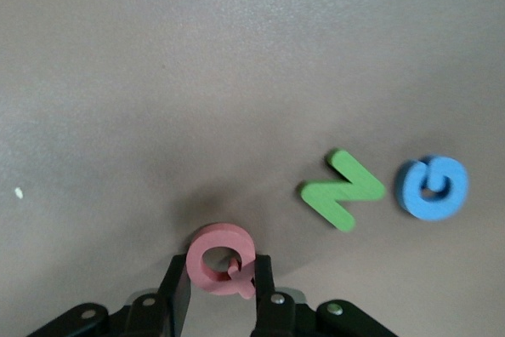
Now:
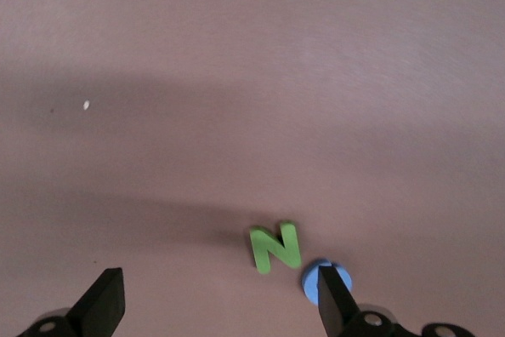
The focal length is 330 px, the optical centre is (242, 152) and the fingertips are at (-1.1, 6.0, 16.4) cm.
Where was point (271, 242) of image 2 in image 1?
[332, 188]
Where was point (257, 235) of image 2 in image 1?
[309, 192]
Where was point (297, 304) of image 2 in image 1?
[414, 233]
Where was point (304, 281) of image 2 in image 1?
[404, 203]
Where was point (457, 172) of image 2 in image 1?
out of view
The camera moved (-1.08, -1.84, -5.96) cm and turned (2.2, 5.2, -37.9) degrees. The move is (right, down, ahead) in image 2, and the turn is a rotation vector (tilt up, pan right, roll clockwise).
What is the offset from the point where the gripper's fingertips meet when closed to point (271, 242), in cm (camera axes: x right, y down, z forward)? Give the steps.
Match in image 1: (332, 188)
Lens distortion: small
Corrected for the turn = (332, 188) rotated by (-2.2, -5.2, 37.9) degrees = (259, 237)
Parallax in x = 259 − 271 = -12 px
Pixels from centre = 259 − 242 = 17 px
Depth = (focal length × move right − pixels from centre × move ahead) ÷ parallax = (330 × (-1.08) − 17 × (-5.96)) ÷ (-12) = (-356.4 − (-101.32)) ÷ (-12) = -255.08 ÷ (-12) = 21.3 cm
Right of the camera = (x − centre x) × depth ÷ focal length = (271 − 242) × 21.3 ÷ 330 = 1.9 cm
Down from the camera = (y − centre y) × depth ÷ focal length = (242 − 152) × 21.3 ÷ 330 = 5.8 cm
From the fingertips = (right, down, depth) − fingertips = (1.9, 5.8, 21.3) − (-1.1, 6.0, 16.4) = (3.0, -0.2, 4.9) cm
Is that point where the fingertips would close? no
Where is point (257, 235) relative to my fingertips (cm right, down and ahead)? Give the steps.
Match in image 1: (309, 192)
Lens distortion: small
Corrected for the turn = (309, 192) rotated by (-2.2, -5.2, 37.9) degrees = (238, 227)
Parallax in x = 238 − 257 = -19 px
Pixels from centre = 238 − 242 = -4 px
Depth = (focal length × move right − pixels from centre × move ahead) ÷ parallax = (330 × (-1.08) − (-4) × (-5.96)) ÷ (-19) = (-356.4 − 23.84) ÷ (-19) = -380.24 ÷ (-19) = 20.0 cm
Right of the camera = (x − centre x) × depth ÷ focal length = (257 − 242) × 20.0 ÷ 330 = 0.9 cm
Down from the camera = (y − centre y) × depth ÷ focal length = (235 − 152) × 20.0 ÷ 330 = 5.0 cm
From the fingertips = (right, down, depth) − fingertips = (0.9, 5.0, 20.0) − (-1.1, 6.0, 16.4) = (2.0, -1.0, 3.6) cm
Is that point where the fingertips would close? no
